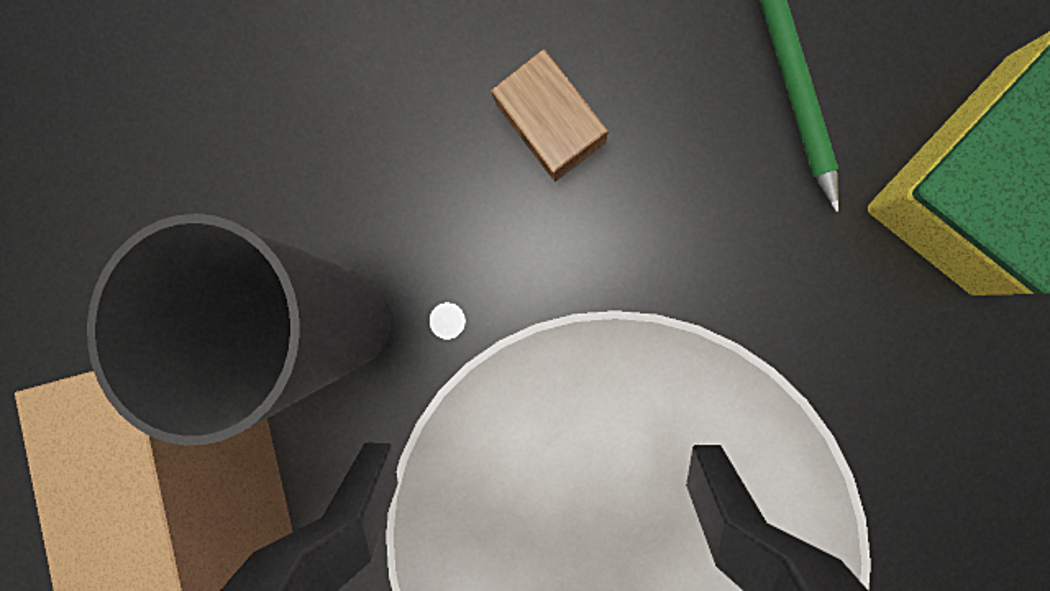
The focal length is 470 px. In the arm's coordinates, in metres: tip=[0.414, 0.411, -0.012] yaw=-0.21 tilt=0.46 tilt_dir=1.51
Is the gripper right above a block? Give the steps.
Block: pixel (550, 115)
Spot straight below the gripper: (552, 410)
Gap right in the picture: about -0.001 m
Gap up in the picture: about 0.142 m
Picture right, in the arm's axes = (cos(yaw), sin(yaw)) = (cos(-0.21), sin(-0.21)) = (0.978, -0.208)
Picture up, in the arm's axes = (-sin(yaw), cos(yaw)) = (0.208, 0.978)
Move = gap right * picture right + gap up * picture up = -0.001 * (0.978, -0.208) + 0.142 * (0.208, 0.978) = (0.029, 0.139) m
Target = tip + move = (0.414, 0.411) + (0.029, 0.139) = (0.443, 0.550) m
Distance to move = sqrt(0.029^2 + 0.139^2) = 0.142 m
Lined up (within 0.02 m)? 0.142 >= 0.02, so no
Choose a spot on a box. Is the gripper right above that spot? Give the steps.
Box: pixel (143, 496)
Spot straight below the gripper: (552, 410)
Gap right in the picture: about -0.158 m
Gap up in the picture: about -0.023 m
Picture right, in the arm's axes = (cos(yaw), sin(yaw)) = (cos(-0.21), sin(-0.21)) = (0.978, -0.208)
Picture up, in the arm's axes = (-sin(yaw), cos(yaw)) = (0.208, 0.978)
Move = gap right * picture right + gap up * picture up = -0.158 * (0.978, -0.208) + (-0.023) * (0.208, 0.978) = (-0.159, 0.010) m
Target = tip + move = (0.414, 0.411) + (-0.159, 0.010) = (0.255, 0.421) m
Distance to move = sqrt((-0.159)^2 + 0.010^2) = 0.159 m
Lined up (within 0.02 m)? 0.159 >= 0.02, so no
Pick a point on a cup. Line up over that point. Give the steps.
Cup: pixel (223, 327)
Spot straight below the gripper: (552, 410)
Gap right in the picture: about -0.140 m
Gap up in the picture: about 0.043 m
Picture right, in the arm's axes = (cos(yaw), sin(yaw)) = (cos(-0.21), sin(-0.21)) = (0.978, -0.208)
Picture up, in the arm's axes = (-sin(yaw), cos(yaw)) = (0.208, 0.978)
Move = gap right * picture right + gap up * picture up = -0.140 * (0.978, -0.208) + 0.043 * (0.208, 0.978) = (-0.128, 0.071) m
Target = tip + move = (0.414, 0.411) + (-0.128, 0.071) = (0.286, 0.482) m
Distance to move = sqrt((-0.128)^2 + 0.071^2) = 0.146 m
Lined up already (within 0.02 m)? 0.146 >= 0.02, so no
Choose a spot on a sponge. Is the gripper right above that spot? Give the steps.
Sponge: pixel (985, 184)
Spot straight below the gripper: (552, 410)
Gap right in the picture: about 0.173 m
Gap up in the picture: about 0.099 m
Picture right, in the arm's axes = (cos(yaw), sin(yaw)) = (cos(-0.21), sin(-0.21)) = (0.978, -0.208)
Picture up, in the arm's axes = (-sin(yaw), cos(yaw)) = (0.208, 0.978)
Move = gap right * picture right + gap up * picture up = 0.173 * (0.978, -0.208) + 0.099 * (0.208, 0.978) = (0.190, 0.061) m
Target = tip + move = (0.414, 0.411) + (0.190, 0.061) = (0.604, 0.472) m
Distance to move = sqrt(0.190^2 + 0.061^2) = 0.200 m
Lined up (within 0.02 m)? 0.200 >= 0.02, so no
